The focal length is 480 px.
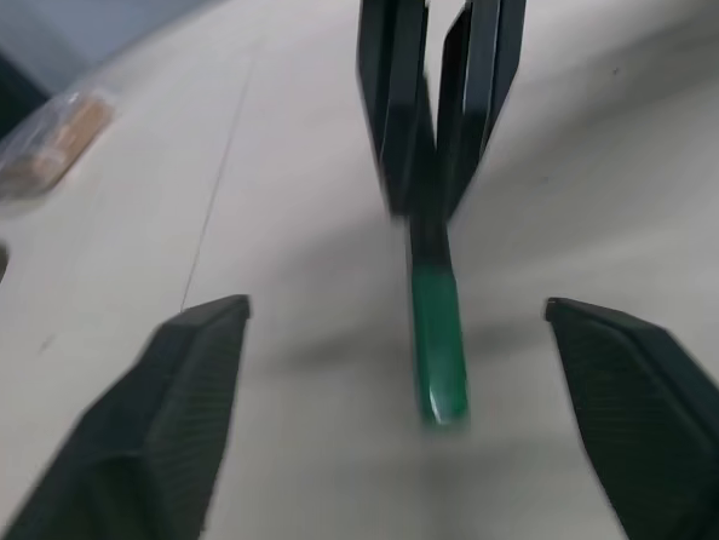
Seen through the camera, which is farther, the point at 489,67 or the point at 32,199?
the point at 32,199

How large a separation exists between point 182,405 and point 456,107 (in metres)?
0.085

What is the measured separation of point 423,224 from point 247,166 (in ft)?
0.809

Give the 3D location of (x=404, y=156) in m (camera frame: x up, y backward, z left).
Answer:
(0.027, -0.116, -0.011)

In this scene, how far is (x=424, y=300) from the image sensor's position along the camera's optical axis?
10.6cm

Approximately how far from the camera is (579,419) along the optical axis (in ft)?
0.295

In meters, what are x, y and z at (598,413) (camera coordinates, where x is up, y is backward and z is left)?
(-0.025, -0.081, -0.041)

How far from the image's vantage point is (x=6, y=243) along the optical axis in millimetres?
465

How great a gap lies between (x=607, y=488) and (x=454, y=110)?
0.083 m

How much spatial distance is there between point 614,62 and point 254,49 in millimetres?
344

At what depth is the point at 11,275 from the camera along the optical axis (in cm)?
41.5

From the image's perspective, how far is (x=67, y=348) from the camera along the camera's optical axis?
0.305 meters

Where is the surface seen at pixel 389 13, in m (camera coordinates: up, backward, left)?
(0.060, -0.113, -0.007)

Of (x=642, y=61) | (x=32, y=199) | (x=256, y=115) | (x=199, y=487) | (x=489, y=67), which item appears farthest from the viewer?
(x=32, y=199)

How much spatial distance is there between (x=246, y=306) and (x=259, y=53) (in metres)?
0.421

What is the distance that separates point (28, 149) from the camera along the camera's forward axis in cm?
48.8

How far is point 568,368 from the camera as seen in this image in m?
0.095

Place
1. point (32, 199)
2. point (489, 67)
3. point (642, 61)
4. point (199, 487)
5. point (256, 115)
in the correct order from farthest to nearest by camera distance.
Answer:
point (32, 199) → point (256, 115) → point (642, 61) → point (489, 67) → point (199, 487)

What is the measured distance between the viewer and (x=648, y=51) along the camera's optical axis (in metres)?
0.229

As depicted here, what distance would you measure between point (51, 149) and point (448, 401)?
52.9cm

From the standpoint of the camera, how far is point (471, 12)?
0.103 m

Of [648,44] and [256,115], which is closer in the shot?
[648,44]

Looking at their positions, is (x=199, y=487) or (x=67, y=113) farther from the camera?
(x=67, y=113)
